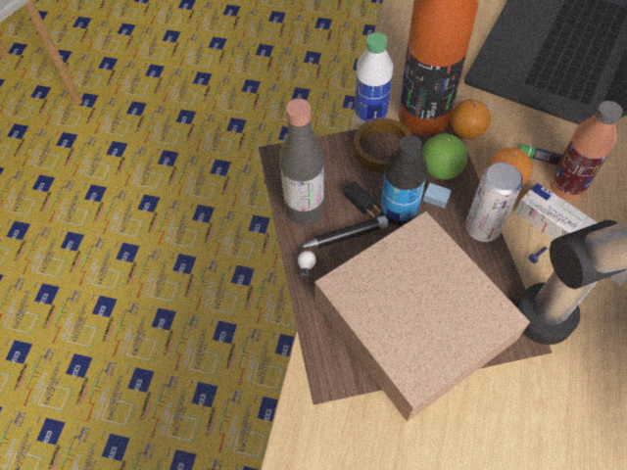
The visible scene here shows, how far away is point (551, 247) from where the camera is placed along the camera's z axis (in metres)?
0.735

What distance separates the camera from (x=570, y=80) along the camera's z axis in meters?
1.086

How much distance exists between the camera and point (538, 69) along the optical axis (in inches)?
43.37

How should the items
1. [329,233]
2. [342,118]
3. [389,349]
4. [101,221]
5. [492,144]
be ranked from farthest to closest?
[342,118]
[101,221]
[492,144]
[329,233]
[389,349]

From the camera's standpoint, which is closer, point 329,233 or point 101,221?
point 329,233

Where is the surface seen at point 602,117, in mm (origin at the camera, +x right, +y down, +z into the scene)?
(383, -155, 841)

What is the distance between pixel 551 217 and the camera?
0.921 meters

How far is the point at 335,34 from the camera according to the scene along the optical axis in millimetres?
2322

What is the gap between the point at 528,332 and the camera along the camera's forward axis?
0.855m

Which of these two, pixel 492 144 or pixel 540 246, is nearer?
pixel 540 246

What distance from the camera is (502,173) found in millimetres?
845

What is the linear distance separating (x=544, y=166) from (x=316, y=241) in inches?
15.34

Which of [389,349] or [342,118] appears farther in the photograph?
[342,118]

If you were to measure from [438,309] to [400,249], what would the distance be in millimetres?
100

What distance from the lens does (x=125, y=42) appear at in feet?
7.629

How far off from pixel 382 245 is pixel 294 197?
144 millimetres

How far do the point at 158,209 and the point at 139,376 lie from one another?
529 mm

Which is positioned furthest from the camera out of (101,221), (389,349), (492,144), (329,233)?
(101,221)

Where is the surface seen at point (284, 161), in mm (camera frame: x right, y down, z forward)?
(-39, -99, 850)

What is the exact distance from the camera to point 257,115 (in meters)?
2.138

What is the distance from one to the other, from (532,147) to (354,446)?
1.791 feet

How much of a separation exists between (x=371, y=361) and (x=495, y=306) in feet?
0.574

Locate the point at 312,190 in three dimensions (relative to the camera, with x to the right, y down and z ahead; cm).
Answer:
(-0.2, -6.3, 89.2)
